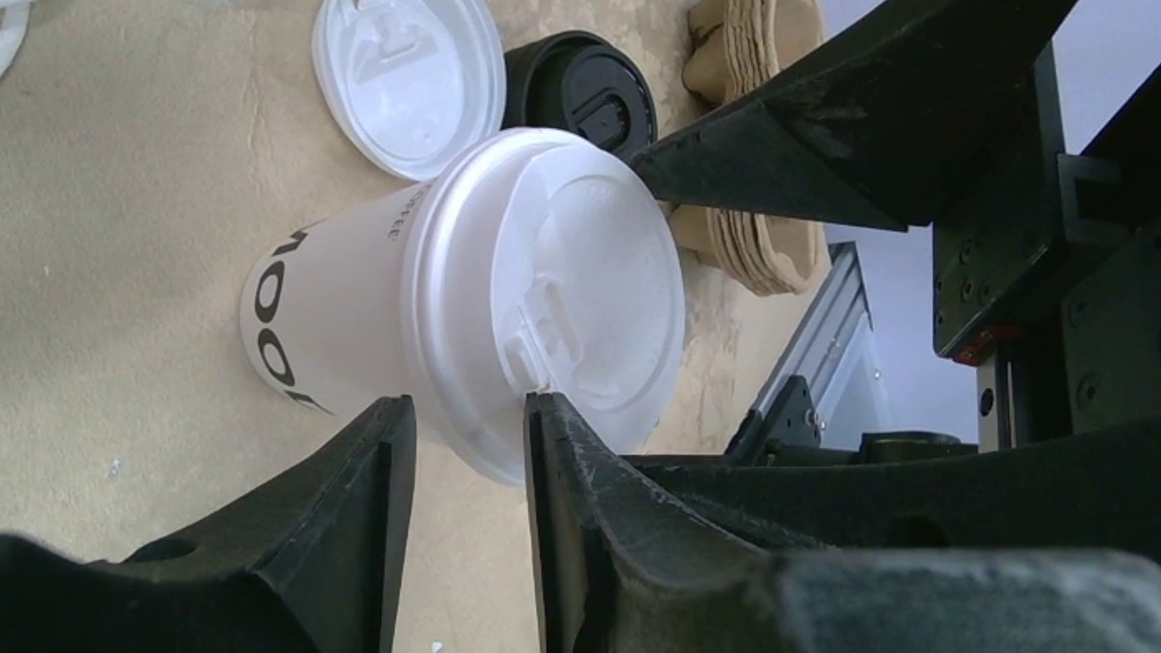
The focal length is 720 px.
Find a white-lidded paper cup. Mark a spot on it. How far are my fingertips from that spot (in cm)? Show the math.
Where the fingertips would meet: pixel (473, 410), depth ≈ 14.8 cm
White-lidded paper cup: pixel (482, 290), depth ≈ 14.9 cm
Ahead = object depth - fingertip depth = 14.9 - 14.8 = 0.1 cm
Right of the fingertips ≈ 0.2 cm
Down from the fingertips ≈ -2.5 cm
Distance = √(ahead² + right² + down²) = √(0.1² + 0.2² + (-2.5)²) = 2.5 cm
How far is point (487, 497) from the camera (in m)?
0.317
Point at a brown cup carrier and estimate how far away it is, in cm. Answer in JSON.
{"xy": [757, 22], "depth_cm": 41.7}
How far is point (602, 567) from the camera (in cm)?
6.5
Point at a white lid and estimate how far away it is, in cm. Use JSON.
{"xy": [408, 57], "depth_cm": 28.7}
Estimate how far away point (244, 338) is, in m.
0.234
